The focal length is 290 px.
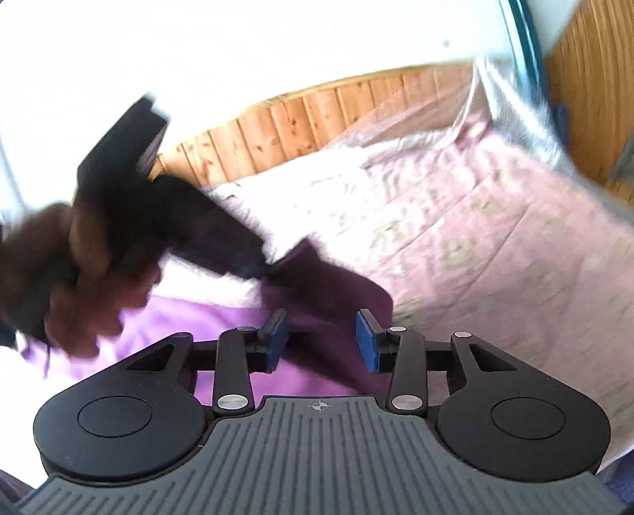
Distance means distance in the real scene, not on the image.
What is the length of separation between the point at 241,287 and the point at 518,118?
70.0cm

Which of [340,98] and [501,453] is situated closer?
[501,453]

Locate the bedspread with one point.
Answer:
(476, 245)

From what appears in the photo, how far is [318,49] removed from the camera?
1.876ft

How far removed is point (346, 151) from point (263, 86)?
0.265m

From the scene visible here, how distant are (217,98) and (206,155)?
0.520 ft

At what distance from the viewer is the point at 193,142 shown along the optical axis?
2.256 feet

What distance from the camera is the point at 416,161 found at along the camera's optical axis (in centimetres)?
64.5

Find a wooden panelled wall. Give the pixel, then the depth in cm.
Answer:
(309, 115), 66.0 cm

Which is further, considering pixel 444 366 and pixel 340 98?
pixel 340 98

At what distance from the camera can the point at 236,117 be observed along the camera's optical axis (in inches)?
25.90

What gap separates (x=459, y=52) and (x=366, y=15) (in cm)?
25.1

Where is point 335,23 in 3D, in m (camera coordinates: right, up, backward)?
(0.025, 0.554, -0.534)

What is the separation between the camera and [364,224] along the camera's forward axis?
0.515 metres

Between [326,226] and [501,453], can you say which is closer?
[501,453]

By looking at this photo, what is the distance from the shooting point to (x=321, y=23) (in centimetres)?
53.4

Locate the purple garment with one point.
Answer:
[222,321]

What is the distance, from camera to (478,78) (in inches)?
21.85

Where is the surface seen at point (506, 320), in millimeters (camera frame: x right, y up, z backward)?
(194, -67, -266)

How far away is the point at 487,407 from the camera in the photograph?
53mm
